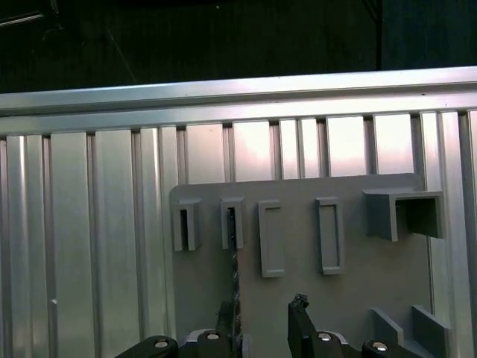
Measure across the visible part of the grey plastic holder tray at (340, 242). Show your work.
Real size ≈ 20.7 cm
Opposite edges: (175, 271), (427, 265)
Size in the image = √((427 − 175)² + (271 − 265)²) = 252 px
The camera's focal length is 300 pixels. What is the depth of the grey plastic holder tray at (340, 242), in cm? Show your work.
Depth = focal length × real size / size in the image = 300 × 20.7 / 252 = 24.6 cm
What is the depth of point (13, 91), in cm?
104.5
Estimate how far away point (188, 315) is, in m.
0.241
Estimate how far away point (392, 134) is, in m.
0.247
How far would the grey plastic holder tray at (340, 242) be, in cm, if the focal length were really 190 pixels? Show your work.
Depth = focal length × real size / size in the image = 190 × 20.7 / 252 = 15.6 cm
